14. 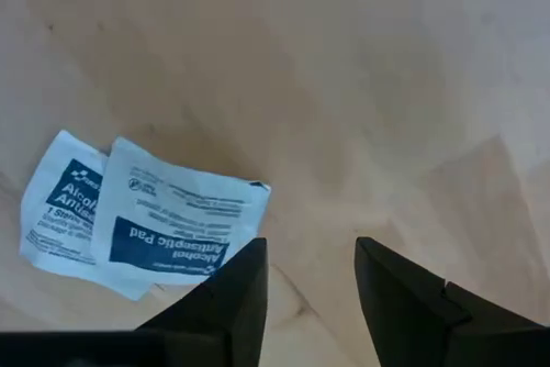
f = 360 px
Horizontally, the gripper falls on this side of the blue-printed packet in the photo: right
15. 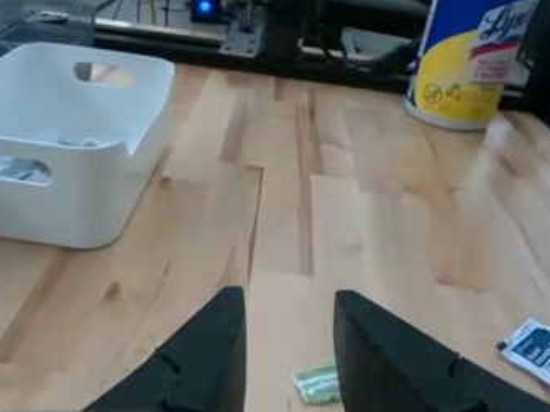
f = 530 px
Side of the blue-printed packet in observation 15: right.
